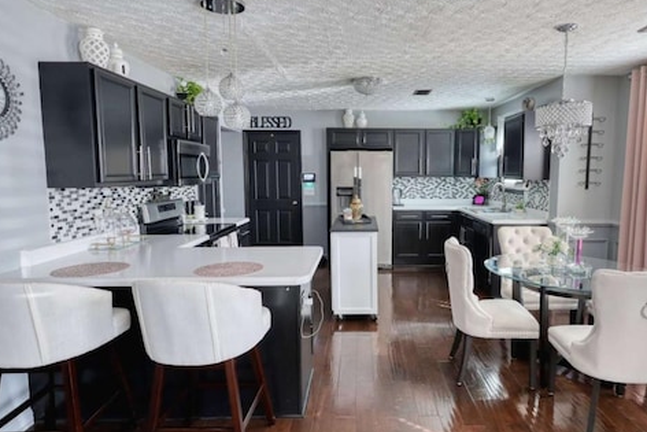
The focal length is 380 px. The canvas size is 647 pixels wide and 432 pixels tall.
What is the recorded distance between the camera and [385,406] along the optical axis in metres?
2.34

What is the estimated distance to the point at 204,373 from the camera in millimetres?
2357

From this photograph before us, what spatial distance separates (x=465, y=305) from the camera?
247 centimetres

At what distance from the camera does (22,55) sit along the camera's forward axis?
7.72 feet

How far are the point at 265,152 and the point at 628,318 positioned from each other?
5.33 metres

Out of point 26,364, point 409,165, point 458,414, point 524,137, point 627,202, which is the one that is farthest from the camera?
point 409,165

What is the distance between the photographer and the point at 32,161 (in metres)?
2.43

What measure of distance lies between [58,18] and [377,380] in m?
3.13

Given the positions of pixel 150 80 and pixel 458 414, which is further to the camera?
pixel 150 80

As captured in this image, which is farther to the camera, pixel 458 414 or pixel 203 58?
pixel 203 58

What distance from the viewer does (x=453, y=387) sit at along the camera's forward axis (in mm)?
2499

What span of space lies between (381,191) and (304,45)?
2868 millimetres

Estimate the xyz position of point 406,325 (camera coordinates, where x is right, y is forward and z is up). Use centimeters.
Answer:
(79, 355, -103)

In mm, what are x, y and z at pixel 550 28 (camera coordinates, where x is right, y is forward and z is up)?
(1552, 2426, 1282)

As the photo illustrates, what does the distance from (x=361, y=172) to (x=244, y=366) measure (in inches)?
146

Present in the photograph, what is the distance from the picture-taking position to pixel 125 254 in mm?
2686

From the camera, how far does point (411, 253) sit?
18.4 ft

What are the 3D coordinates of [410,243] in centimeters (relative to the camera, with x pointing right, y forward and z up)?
(132, 560, -40)

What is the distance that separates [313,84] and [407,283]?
272 centimetres

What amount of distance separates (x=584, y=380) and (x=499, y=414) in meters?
0.81

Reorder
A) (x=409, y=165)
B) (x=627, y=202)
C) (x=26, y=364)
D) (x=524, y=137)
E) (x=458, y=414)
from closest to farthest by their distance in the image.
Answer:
(x=26, y=364)
(x=458, y=414)
(x=627, y=202)
(x=524, y=137)
(x=409, y=165)

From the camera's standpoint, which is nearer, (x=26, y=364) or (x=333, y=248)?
(x=26, y=364)

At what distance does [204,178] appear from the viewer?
411 centimetres
